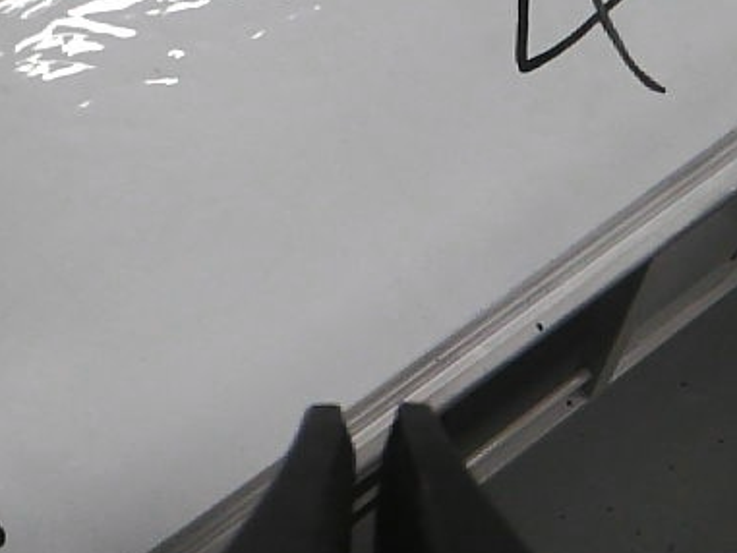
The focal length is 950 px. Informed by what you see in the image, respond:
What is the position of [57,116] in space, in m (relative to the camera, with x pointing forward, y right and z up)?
(0.230, -0.076, 0.039)

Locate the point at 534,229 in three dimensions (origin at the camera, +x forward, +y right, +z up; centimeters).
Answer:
(30.1, 5.3, 1.5)

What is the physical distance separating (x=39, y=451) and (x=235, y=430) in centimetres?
5.3

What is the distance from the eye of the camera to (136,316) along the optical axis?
25.5cm

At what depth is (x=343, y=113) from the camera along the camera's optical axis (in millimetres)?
262

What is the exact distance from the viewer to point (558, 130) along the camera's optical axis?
0.964 ft

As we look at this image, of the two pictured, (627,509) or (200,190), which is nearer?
(200,190)

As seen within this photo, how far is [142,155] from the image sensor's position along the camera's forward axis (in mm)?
242

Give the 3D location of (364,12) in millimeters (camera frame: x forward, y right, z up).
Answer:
(256, -1, 72)

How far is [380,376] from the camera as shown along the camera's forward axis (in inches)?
11.53

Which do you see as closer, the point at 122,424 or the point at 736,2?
the point at 122,424

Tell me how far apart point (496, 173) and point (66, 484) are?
0.493 ft

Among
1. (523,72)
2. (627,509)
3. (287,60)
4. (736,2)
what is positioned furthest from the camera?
(627,509)

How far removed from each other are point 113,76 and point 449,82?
9.6 cm

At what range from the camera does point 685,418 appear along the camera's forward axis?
1.16 metres

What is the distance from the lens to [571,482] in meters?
1.13

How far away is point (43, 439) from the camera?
25.5 centimetres

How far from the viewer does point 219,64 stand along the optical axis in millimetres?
243

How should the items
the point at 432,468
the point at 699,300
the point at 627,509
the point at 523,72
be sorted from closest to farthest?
the point at 432,468 < the point at 523,72 < the point at 699,300 < the point at 627,509

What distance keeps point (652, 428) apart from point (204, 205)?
1.00 metres

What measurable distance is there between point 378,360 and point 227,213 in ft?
0.22

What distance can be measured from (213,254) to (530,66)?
110 millimetres

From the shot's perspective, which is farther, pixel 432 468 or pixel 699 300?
pixel 699 300
